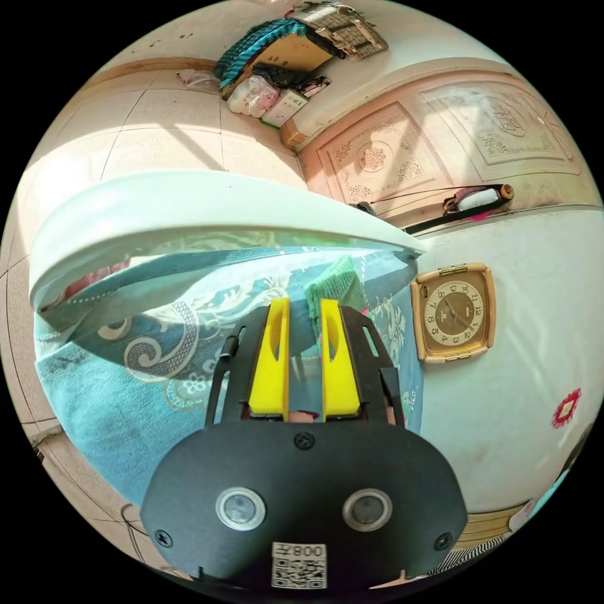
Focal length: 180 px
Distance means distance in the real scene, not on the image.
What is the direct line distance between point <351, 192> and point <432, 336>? 0.887 m
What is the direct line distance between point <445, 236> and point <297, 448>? 0.932 m
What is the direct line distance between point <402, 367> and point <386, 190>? 0.870 m
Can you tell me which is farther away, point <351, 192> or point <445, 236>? point <351, 192>
